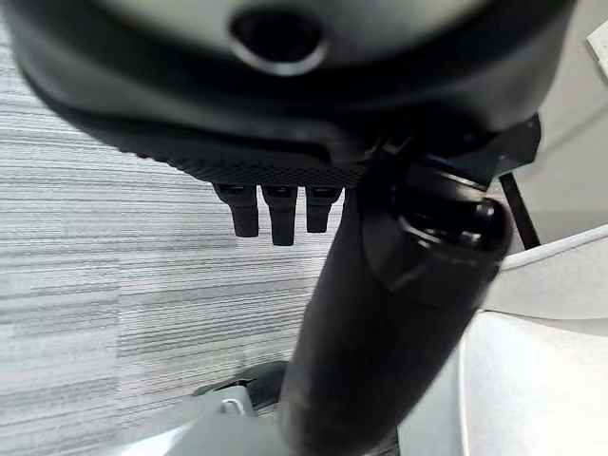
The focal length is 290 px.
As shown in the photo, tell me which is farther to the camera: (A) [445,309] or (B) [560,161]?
(B) [560,161]

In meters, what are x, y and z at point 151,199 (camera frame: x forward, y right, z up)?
(0.549, -0.316, 0.076)

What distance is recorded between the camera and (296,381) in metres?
0.116

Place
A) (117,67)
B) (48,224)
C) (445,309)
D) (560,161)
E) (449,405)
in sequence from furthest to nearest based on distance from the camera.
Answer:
(560,161) > (48,224) > (449,405) > (445,309) > (117,67)

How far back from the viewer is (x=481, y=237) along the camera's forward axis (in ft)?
0.250

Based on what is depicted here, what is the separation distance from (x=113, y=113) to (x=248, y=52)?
1.28 inches

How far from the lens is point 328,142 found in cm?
7.3

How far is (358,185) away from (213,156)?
1.62 inches

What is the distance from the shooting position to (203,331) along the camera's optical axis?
0.507 metres

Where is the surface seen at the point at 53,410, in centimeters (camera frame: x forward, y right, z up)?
(41.5, -38.6, -25.1)

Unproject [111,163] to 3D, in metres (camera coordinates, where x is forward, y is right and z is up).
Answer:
(0.546, -0.390, 0.142)

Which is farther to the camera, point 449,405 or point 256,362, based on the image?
point 256,362

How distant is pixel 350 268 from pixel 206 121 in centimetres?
5.6

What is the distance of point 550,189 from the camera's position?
938 millimetres

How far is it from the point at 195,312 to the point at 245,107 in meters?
0.515

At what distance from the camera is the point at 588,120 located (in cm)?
80.9

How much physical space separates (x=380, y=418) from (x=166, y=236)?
0.529m

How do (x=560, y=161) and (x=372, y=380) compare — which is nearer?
(x=372, y=380)

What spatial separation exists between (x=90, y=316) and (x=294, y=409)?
49.5 cm

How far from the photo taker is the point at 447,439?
38.5 cm

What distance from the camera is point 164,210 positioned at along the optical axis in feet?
1.799

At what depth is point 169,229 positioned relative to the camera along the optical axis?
0.538 meters

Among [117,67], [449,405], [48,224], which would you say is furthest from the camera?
[48,224]
